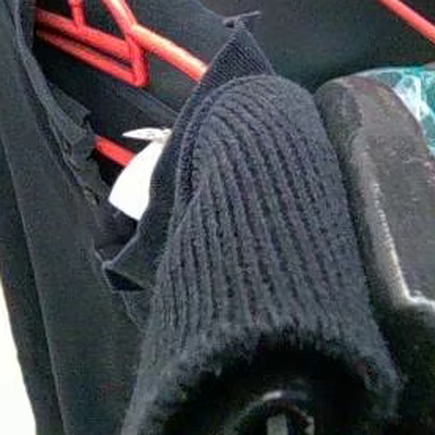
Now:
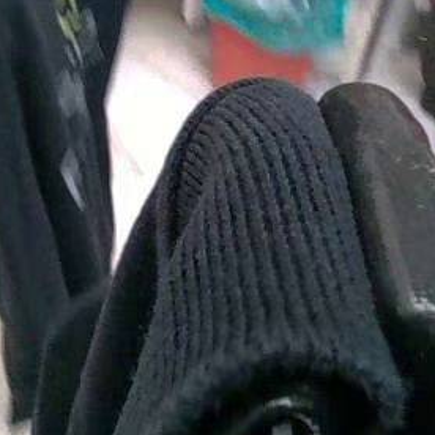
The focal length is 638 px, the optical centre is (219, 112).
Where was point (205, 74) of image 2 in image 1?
hidden
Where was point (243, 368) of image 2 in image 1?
on the gripper
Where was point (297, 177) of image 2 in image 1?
on the gripper
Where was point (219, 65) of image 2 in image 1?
hidden
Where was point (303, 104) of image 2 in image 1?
on the gripper
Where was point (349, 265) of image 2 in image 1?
on the gripper
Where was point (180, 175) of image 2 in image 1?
on the gripper
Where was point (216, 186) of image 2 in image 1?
on the gripper
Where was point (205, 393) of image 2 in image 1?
on the gripper
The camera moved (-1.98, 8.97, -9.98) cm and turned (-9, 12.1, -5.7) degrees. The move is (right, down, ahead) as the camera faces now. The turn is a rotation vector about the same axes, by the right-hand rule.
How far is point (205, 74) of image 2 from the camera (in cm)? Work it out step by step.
Match in image 1: hidden, so can't triangulate
Depth by eye ≈ 131.1 cm
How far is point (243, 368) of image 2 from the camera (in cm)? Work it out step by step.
Match in image 1: it moves with the camera, so can't triangulate
Depth by eye ≈ 6.2 cm
